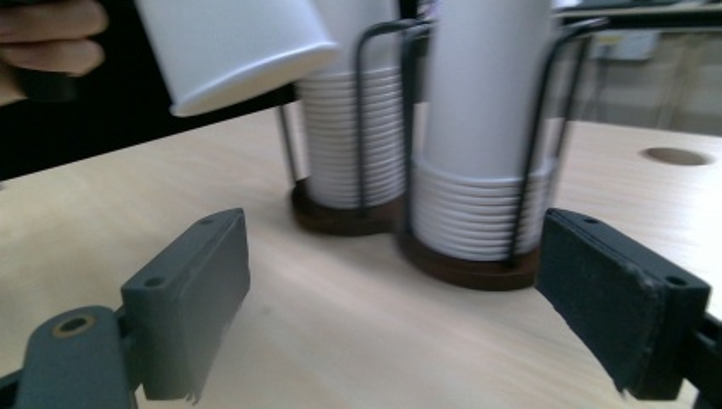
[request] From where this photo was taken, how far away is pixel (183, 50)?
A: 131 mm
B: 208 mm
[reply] A: 131 mm
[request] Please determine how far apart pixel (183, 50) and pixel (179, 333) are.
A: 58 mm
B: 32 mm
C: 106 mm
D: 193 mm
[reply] C: 106 mm
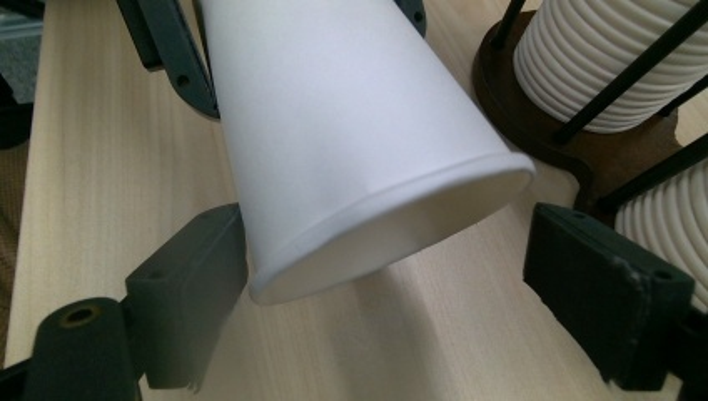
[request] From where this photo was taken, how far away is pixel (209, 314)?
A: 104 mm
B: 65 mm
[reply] B: 65 mm
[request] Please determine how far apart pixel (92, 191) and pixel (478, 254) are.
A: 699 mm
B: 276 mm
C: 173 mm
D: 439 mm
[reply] C: 173 mm
